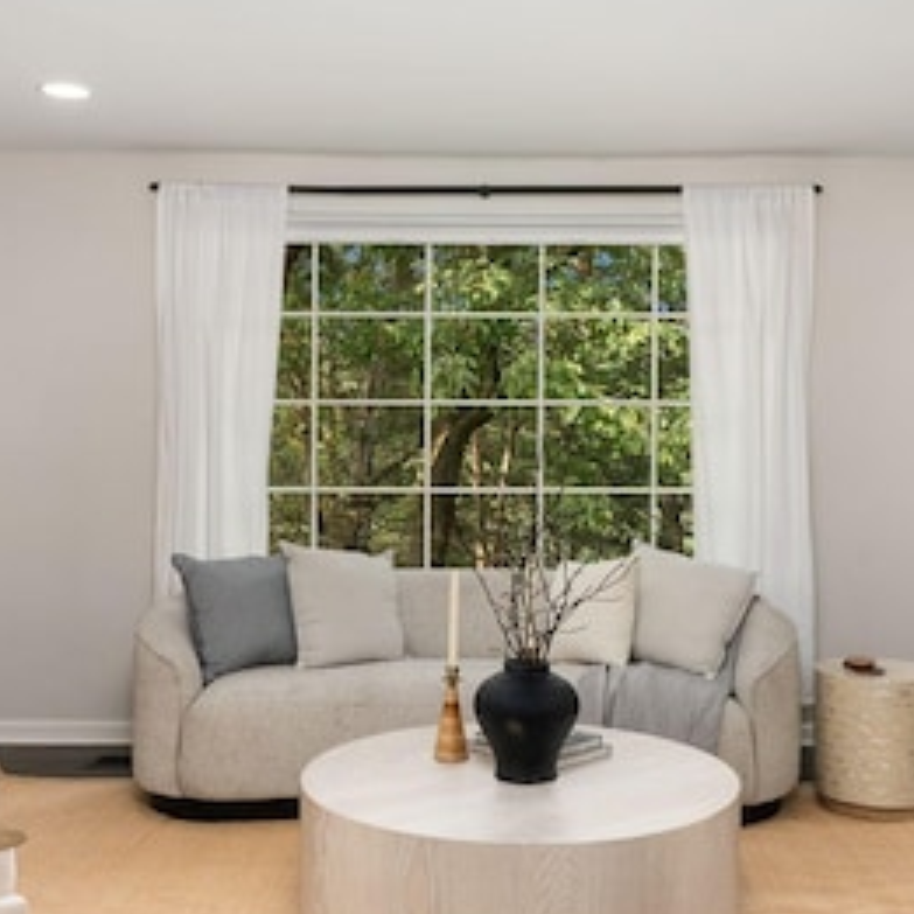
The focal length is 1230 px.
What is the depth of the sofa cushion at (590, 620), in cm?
435.5
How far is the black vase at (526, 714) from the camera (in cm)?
294.5
